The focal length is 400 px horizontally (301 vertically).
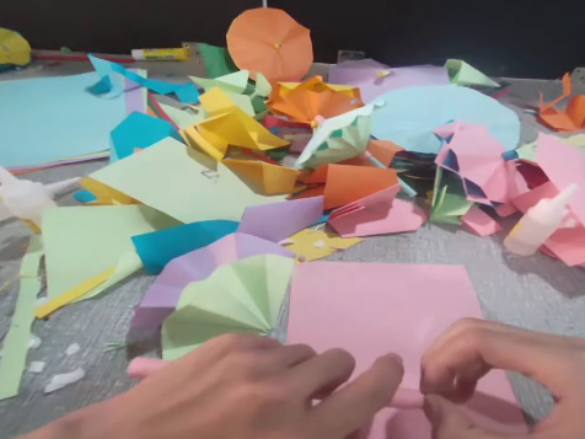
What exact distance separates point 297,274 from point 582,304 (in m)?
0.236

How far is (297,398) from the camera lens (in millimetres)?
168

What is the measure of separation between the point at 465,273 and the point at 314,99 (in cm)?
29.4

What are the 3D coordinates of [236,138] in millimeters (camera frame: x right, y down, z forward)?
(-65, -128, 476)

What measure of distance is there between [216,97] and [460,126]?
0.975 feet

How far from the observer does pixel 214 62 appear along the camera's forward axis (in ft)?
1.969

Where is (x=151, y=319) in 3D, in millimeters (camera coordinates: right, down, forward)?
(-93, 88, 274)

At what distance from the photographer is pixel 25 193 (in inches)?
12.92

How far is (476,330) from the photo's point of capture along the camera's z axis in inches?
7.44

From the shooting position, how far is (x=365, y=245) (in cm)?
36.1

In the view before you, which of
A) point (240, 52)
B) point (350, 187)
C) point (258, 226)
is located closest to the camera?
point (258, 226)

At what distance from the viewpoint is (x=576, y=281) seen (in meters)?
0.325

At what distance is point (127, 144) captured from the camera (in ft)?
1.375

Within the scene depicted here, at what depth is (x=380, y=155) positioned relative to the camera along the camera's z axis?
438mm

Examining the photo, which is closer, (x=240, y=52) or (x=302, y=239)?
(x=302, y=239)

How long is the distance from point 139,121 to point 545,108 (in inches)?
22.93

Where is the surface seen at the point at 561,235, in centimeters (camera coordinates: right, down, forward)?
(24.4, 1.9, 34.1)

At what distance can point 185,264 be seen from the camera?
0.326 meters

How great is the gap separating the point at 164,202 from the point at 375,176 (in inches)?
7.72

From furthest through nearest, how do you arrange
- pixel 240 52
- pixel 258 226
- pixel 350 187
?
pixel 240 52
pixel 350 187
pixel 258 226

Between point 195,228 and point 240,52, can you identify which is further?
point 240,52

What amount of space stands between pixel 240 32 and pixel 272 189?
38.5 centimetres
